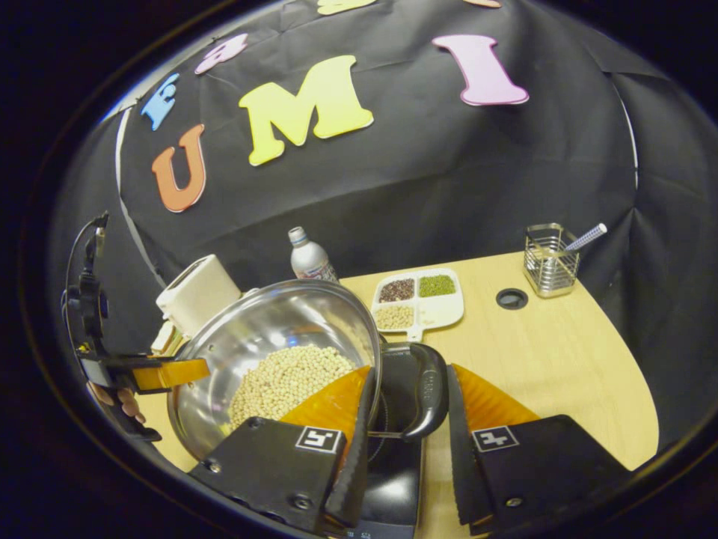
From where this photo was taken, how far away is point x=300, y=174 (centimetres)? 57.5 cm
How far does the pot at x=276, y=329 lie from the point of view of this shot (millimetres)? 296 mm
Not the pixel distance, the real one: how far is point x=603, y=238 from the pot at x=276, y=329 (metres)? 0.834 m
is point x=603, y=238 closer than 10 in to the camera nope
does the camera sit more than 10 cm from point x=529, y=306 yep
